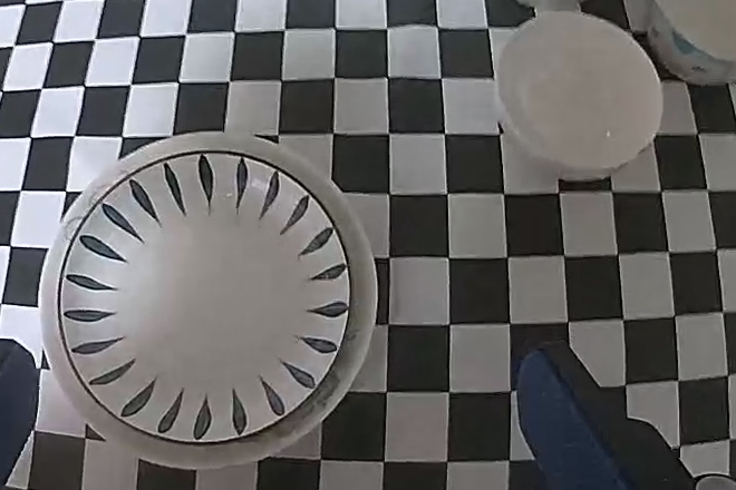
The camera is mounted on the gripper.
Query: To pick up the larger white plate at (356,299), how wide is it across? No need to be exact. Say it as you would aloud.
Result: eighteen centimetres
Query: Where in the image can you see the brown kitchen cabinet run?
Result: not in this picture
